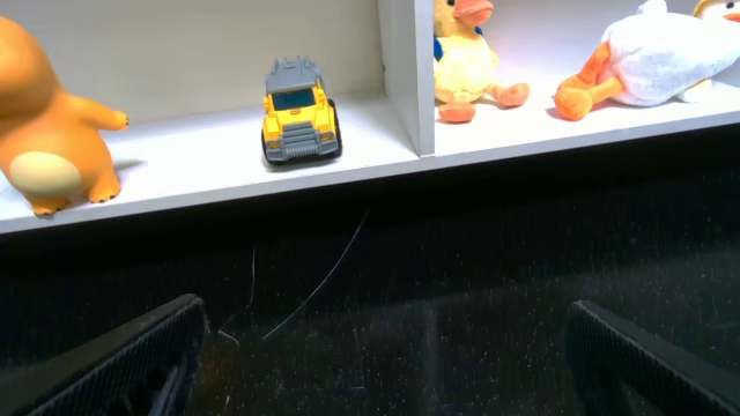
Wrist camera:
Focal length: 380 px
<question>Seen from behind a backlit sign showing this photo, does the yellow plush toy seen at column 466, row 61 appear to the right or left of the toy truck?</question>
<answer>left</answer>
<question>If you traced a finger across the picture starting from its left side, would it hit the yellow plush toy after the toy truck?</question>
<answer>yes</answer>
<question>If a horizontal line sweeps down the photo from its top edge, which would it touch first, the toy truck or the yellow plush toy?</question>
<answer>the yellow plush toy</answer>
